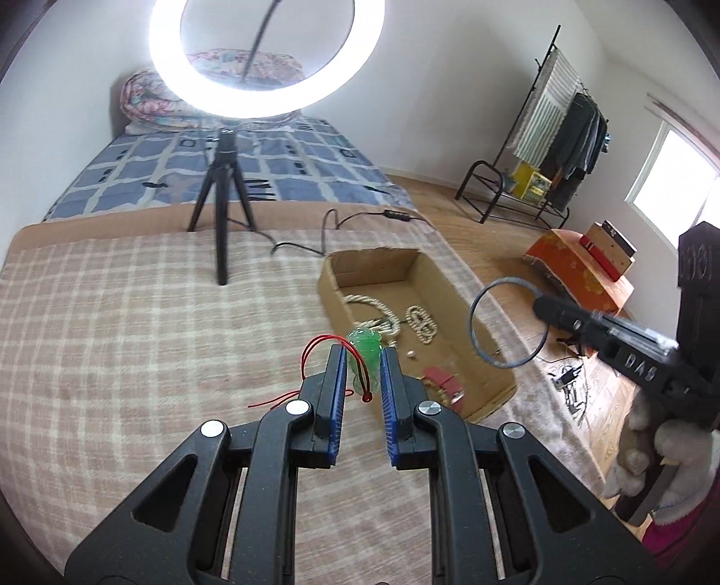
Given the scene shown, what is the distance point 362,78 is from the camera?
4.206 feet

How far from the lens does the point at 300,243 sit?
1.488ft

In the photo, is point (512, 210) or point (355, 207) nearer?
point (355, 207)

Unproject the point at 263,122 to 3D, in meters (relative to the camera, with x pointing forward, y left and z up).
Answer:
(0.892, 0.377, 0.623)

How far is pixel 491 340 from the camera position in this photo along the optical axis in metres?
0.333

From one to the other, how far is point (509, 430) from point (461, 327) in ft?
1.069

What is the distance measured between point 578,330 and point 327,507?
25.1 cm

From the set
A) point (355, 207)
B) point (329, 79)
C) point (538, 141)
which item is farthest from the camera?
point (538, 141)

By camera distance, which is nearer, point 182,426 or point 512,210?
point 182,426

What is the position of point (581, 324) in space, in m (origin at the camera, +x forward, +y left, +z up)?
(0.132, -0.138, -0.026)

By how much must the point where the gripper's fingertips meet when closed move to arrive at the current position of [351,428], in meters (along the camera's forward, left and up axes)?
(0.130, 0.010, -0.116)

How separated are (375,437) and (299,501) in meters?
0.106

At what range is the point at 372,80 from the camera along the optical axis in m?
1.311

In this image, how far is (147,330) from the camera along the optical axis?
25.2cm

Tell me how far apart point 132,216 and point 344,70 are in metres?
0.425

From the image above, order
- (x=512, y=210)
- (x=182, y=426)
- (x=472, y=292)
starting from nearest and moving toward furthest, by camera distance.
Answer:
(x=182, y=426) → (x=472, y=292) → (x=512, y=210)

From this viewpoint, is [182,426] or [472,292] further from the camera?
[472,292]

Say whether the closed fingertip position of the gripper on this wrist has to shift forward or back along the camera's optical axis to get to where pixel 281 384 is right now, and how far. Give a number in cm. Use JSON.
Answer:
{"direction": "forward", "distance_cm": 14.3}

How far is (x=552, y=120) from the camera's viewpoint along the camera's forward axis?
143.6cm

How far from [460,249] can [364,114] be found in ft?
3.260

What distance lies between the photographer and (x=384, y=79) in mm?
1325

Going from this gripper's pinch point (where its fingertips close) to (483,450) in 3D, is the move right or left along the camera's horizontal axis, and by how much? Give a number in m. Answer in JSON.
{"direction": "right", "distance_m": 0.034}

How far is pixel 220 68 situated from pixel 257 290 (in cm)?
28.8

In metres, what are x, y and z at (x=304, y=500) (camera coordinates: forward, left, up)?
(0.191, 0.052, -0.197)

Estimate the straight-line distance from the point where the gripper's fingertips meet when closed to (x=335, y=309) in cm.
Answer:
20.1

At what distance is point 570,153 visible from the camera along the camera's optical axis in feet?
5.022

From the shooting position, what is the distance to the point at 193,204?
44.0cm
